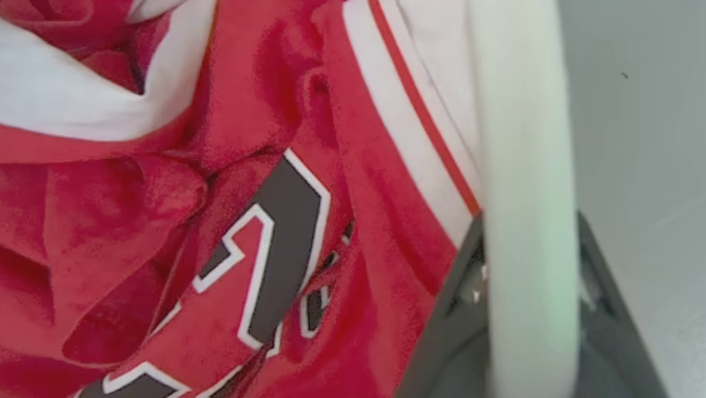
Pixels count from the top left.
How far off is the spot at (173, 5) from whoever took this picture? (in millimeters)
230 millimeters

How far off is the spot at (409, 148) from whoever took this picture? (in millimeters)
191 millimeters

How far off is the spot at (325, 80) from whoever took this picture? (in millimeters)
207 millimeters

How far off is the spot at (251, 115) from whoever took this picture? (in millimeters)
209 millimeters

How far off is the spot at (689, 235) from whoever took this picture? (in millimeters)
238 millimeters

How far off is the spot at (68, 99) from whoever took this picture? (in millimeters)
202 millimeters

